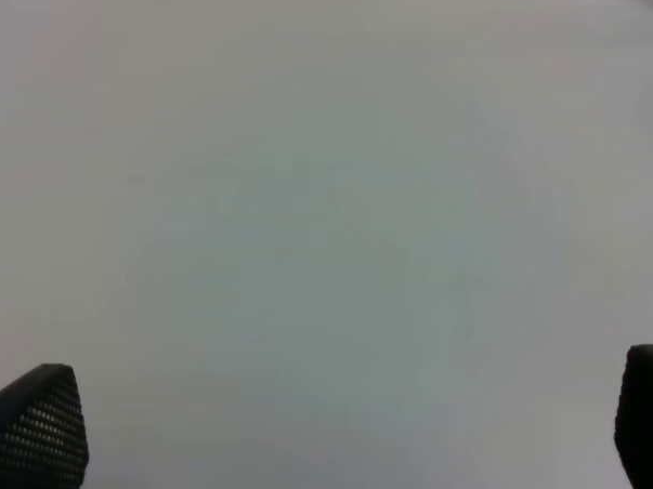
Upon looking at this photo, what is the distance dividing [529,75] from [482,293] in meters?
0.197

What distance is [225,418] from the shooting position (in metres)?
0.367

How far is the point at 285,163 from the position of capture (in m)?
0.463

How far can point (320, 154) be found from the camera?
46.7cm

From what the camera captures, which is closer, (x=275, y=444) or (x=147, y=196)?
(x=275, y=444)

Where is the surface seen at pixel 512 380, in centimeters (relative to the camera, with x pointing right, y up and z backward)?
(10.6, -7.8, -37.7)

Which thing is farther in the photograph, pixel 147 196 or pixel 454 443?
pixel 147 196

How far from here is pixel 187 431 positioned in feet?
1.190

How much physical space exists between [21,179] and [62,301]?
105 millimetres

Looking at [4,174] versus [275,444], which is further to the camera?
[4,174]

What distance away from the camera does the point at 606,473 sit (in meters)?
0.349

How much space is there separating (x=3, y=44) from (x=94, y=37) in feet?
0.232

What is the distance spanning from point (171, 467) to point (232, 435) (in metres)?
0.035

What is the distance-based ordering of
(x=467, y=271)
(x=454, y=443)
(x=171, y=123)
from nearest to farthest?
(x=454, y=443) → (x=467, y=271) → (x=171, y=123)

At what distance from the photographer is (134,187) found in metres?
0.452

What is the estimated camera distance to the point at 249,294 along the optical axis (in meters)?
0.408

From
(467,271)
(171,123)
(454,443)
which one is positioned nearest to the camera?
(454,443)

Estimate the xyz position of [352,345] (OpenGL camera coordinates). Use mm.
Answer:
(15, -60, -389)

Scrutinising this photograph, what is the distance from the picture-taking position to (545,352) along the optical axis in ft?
1.267

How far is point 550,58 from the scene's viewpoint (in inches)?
20.32

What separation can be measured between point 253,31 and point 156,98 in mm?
101

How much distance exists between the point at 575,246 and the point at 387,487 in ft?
0.642

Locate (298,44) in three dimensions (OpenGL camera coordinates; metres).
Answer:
(-0.022, 0.159, -0.528)
